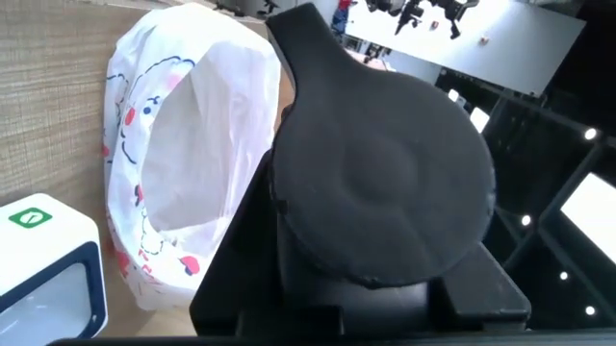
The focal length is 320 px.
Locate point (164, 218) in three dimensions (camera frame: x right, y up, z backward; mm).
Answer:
(-200, -66, -439)

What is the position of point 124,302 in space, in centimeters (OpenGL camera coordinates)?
(-25.3, -18.2, -43.2)

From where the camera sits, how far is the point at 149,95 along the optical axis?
0.790 ft

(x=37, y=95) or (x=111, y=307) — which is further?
(x=111, y=307)

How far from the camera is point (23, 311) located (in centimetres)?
18.9

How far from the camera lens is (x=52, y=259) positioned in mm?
199

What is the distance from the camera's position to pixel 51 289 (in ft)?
0.670

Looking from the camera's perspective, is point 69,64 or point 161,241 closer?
point 69,64

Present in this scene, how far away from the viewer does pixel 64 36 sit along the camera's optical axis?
0.214 meters

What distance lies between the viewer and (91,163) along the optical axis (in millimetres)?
280

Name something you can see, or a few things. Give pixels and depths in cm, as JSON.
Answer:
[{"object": "scanner", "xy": [43, 279], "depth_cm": 19.6}, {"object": "bag", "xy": [189, 144], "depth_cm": 43.6}]

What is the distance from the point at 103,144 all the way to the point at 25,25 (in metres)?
0.115

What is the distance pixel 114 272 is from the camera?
380 millimetres

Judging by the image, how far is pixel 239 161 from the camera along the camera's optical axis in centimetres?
45.0

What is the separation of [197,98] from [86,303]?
0.833 ft

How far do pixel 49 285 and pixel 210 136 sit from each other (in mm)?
272

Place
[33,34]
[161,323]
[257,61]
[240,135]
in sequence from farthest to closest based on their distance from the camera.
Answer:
1. [161,323]
2. [240,135]
3. [257,61]
4. [33,34]

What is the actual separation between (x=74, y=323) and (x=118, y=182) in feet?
0.358
